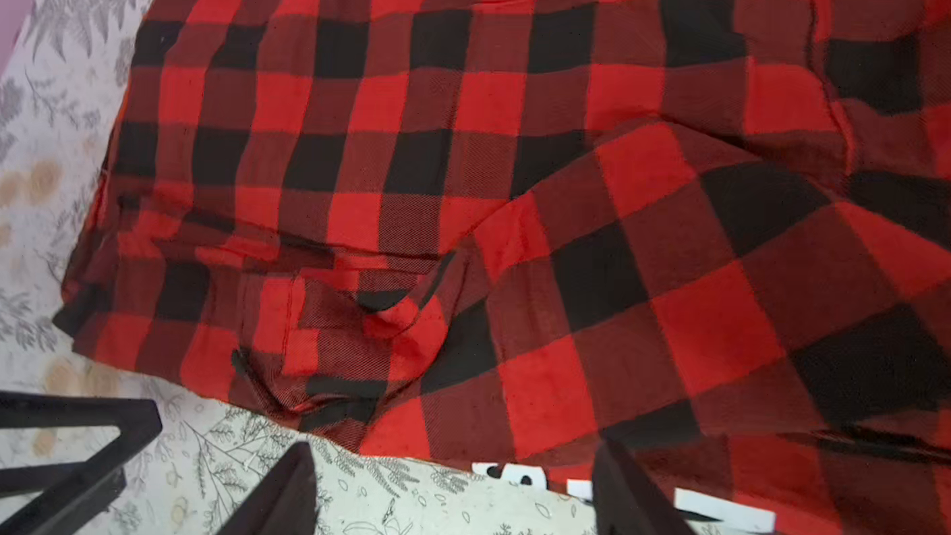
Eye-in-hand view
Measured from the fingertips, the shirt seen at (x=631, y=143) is 189 mm away.
